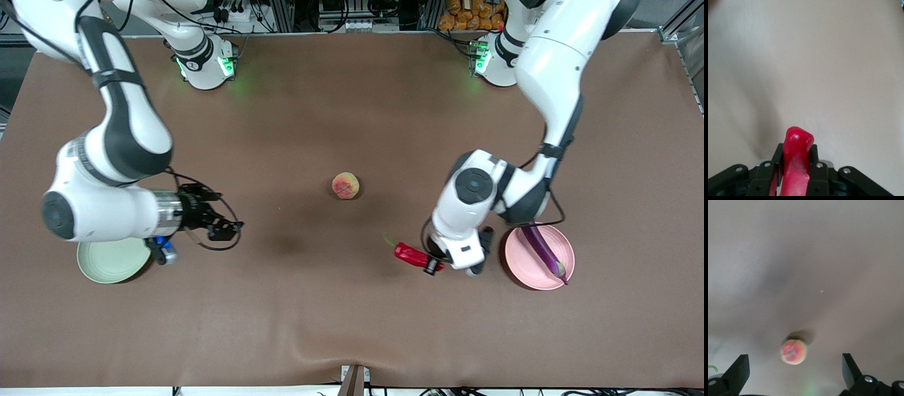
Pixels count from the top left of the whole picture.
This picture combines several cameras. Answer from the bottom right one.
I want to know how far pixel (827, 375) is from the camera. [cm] The depth is 63.6 cm.
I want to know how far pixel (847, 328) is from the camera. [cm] The depth is 48.9 cm.
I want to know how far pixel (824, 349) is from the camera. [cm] The depth is 54.6 cm.
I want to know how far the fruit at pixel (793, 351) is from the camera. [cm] The depth is 44.0 cm.
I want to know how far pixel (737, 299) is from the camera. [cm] The depth is 42.5 cm.
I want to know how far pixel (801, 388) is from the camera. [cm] The depth is 69.7 cm.
